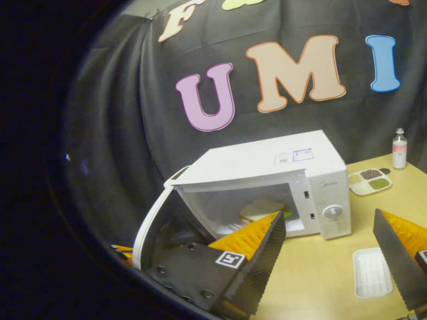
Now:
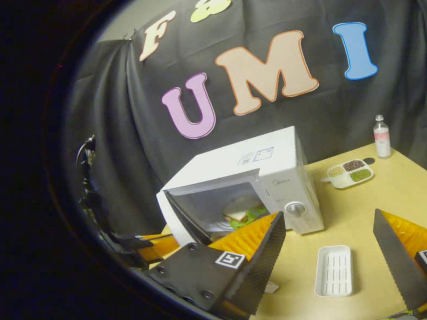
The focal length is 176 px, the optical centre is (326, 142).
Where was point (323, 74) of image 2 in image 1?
[350, 82]
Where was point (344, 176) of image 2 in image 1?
[363, 184]
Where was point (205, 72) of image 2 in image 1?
[232, 63]
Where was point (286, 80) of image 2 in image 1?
[315, 83]
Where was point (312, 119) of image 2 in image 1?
[333, 125]
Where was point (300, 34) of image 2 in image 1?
[335, 39]
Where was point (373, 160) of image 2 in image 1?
[389, 170]
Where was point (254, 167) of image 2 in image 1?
[297, 167]
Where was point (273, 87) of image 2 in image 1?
[302, 89]
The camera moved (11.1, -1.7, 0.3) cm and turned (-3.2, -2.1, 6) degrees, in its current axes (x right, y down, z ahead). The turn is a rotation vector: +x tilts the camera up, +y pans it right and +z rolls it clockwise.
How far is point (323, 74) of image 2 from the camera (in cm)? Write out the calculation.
Match in image 1: (350, 82)
Lens distortion: too large to triangulate
Depth ≈ 66.8 cm
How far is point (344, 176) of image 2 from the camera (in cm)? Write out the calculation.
Match in image 1: (363, 184)
Lens distortion: too large to triangulate
Depth ≈ 63.2 cm
